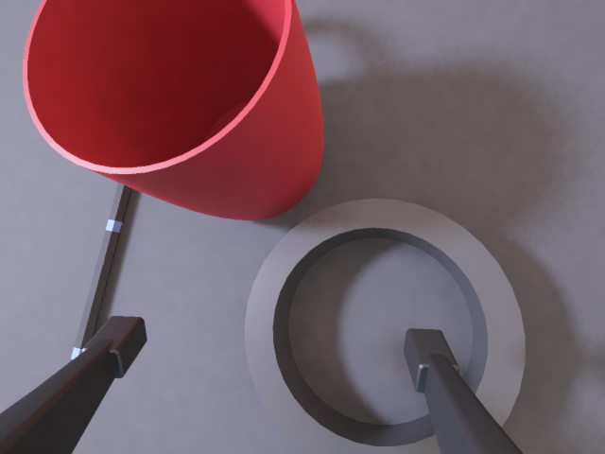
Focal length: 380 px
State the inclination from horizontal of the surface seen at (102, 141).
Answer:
89°
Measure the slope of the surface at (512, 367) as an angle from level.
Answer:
0°
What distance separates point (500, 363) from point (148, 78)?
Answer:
168 mm
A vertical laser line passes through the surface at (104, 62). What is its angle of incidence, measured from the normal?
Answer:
89°
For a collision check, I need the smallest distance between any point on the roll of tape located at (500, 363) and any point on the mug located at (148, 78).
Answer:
11 mm
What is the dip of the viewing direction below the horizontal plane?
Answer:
73°
